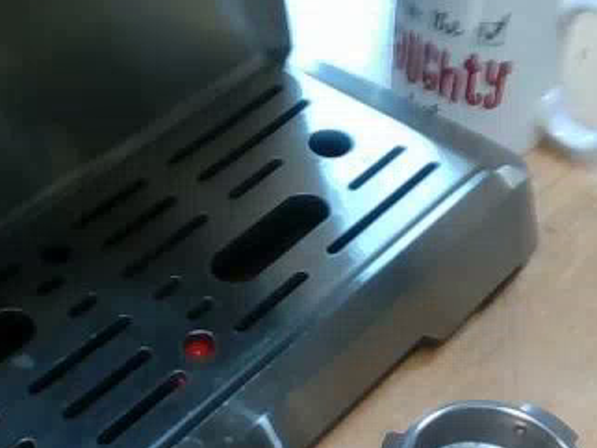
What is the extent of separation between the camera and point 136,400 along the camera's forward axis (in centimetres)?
34.9

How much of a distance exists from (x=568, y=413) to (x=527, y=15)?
16.9 centimetres

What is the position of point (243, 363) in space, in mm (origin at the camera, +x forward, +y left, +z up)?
(361, 18, -45)

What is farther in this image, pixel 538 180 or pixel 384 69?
pixel 384 69

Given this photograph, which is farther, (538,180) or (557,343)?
(538,180)

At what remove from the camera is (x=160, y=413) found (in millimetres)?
346

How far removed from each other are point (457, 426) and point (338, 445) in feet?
0.258

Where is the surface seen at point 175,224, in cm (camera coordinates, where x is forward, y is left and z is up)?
(41.1, 4.5, 0.0)

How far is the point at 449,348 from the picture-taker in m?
0.442

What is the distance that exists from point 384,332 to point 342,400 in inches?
1.13

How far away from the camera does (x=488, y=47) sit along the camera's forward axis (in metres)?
0.485

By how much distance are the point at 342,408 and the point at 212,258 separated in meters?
0.070

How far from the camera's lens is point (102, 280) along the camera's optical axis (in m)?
0.390

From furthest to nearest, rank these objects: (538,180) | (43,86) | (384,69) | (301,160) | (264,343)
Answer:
(384,69) → (538,180) → (301,160) → (43,86) → (264,343)

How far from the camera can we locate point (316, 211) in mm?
425

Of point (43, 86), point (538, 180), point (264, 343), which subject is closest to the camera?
point (264, 343)

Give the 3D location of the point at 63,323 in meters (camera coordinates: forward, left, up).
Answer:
(0.374, 0.078, -0.033)

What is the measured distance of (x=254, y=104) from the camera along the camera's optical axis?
0.467 meters

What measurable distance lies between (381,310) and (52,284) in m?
0.113

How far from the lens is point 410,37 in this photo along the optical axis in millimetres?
502

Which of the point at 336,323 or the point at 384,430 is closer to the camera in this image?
the point at 336,323

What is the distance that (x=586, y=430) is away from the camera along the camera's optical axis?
411 millimetres

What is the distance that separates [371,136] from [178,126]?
3.02 inches
